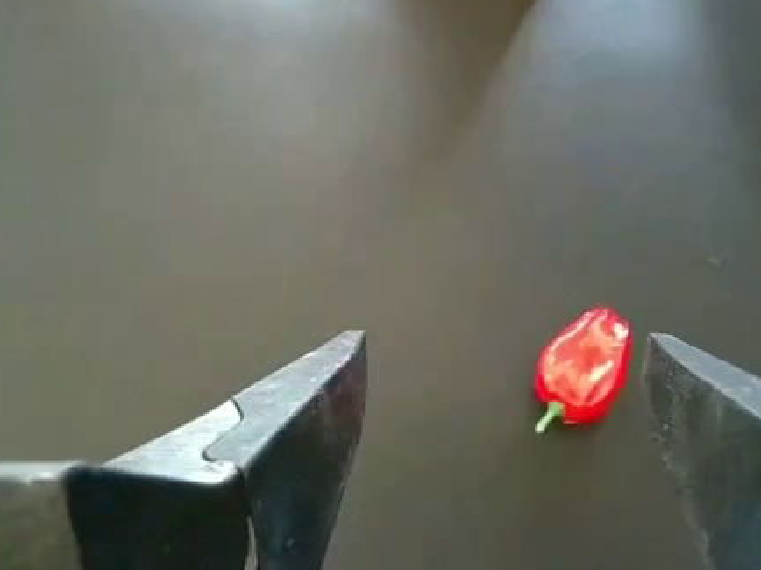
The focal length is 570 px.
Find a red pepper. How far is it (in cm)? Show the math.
Location: (584, 356)
Opposite edges: (583, 314), (583, 421)
Span in pixels = 421 - 314 = 107 px
Actual span: about 3.4 cm
Distance = focal length * actual span / span in pixels = 570 * 3.4 / 107 = 18.1 cm
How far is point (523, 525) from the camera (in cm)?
17.7
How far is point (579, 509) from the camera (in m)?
0.18
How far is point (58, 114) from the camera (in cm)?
22.0
